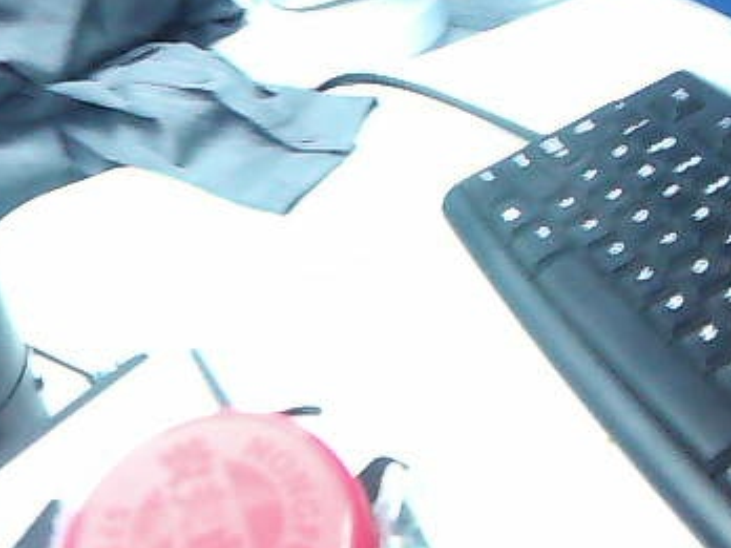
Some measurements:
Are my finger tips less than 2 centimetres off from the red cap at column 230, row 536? yes
